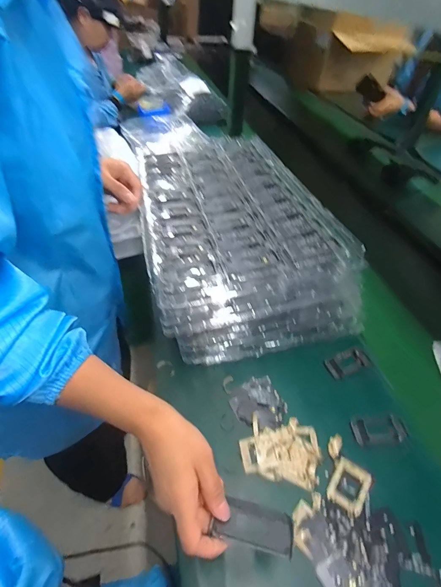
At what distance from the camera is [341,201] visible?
4.006 feet

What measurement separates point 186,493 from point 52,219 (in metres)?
0.301

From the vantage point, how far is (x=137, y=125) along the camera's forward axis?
1151mm

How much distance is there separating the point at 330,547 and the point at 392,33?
78.43 inches

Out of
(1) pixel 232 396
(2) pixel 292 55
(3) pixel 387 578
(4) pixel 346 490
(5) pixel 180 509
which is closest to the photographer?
(5) pixel 180 509

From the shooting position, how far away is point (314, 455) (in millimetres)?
427

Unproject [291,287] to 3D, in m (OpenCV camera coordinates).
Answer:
(0.099, -0.009, 0.451)

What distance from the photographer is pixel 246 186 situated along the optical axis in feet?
2.085

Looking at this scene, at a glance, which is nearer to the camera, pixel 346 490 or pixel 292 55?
pixel 346 490

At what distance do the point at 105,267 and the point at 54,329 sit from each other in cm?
17.4

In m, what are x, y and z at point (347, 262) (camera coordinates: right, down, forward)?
(0.180, -0.044, 0.458)

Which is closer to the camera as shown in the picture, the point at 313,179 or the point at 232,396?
the point at 232,396

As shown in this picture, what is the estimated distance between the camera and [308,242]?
0.493m

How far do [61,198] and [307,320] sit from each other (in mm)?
372

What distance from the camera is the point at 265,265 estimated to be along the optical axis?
0.464 meters

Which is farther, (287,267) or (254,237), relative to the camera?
(254,237)

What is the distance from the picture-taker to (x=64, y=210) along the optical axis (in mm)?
349

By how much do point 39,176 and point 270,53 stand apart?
2.405 m

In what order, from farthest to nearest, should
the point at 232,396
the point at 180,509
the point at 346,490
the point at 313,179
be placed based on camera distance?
the point at 313,179 > the point at 232,396 > the point at 346,490 > the point at 180,509

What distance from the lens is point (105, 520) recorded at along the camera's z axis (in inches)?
37.69

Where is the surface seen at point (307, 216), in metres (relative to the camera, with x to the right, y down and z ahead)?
(0.146, -0.130, 0.544)

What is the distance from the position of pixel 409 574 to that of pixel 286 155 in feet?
4.564

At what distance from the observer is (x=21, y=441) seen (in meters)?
0.545
